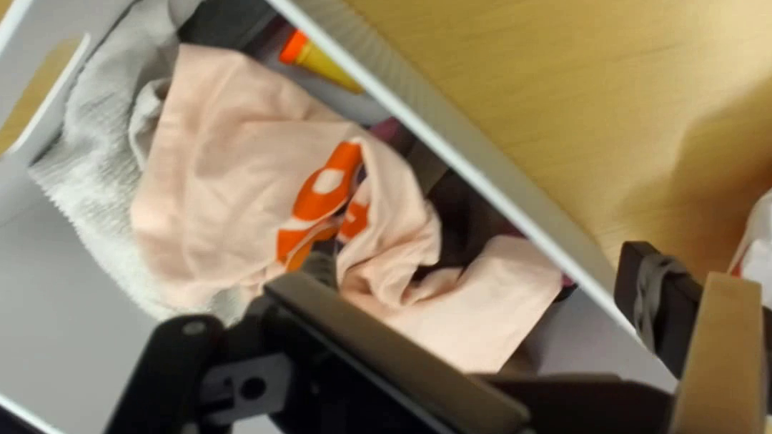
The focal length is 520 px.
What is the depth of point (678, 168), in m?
0.385
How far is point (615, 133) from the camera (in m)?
0.378
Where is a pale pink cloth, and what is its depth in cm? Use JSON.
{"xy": [249, 136], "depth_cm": 29.8}
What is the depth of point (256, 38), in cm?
32.3
